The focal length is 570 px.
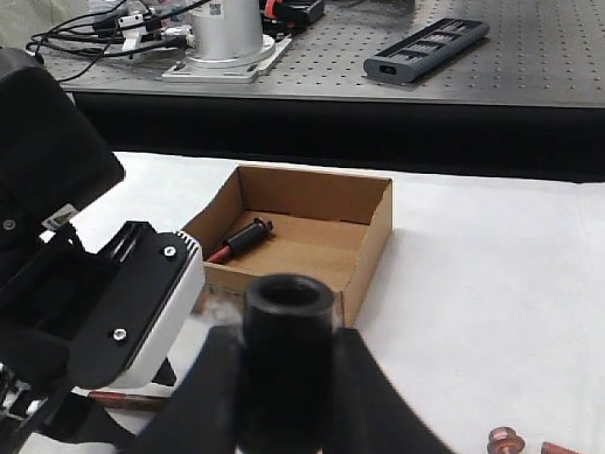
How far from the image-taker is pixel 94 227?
55.8 cm

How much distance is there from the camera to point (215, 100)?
2.224ft

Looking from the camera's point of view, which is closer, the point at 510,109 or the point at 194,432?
the point at 194,432

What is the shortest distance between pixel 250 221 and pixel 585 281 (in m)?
0.283

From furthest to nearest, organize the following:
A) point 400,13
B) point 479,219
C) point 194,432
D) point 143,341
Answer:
point 400,13 → point 479,219 → point 143,341 → point 194,432

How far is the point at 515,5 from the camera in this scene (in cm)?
86.5

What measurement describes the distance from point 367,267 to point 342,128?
0.254 metres

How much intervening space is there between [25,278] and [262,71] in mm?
523

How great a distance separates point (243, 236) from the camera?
0.496 m

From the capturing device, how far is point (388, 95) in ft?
2.052

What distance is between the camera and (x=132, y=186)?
62.0 cm

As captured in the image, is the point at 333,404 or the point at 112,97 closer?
the point at 333,404

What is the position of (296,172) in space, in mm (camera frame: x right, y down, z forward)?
(-6, -50, 514)

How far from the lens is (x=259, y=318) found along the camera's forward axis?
10.2 cm

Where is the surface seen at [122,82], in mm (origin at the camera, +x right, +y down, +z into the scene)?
(-239, -192, 733)

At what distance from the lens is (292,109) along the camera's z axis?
2.142 ft

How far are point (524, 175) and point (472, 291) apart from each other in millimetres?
214

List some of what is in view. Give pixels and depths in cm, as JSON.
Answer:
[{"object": "cardboard box", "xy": [369, 242], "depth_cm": 43.7}, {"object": "black sleeve", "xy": [285, 333], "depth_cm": 10.0}]
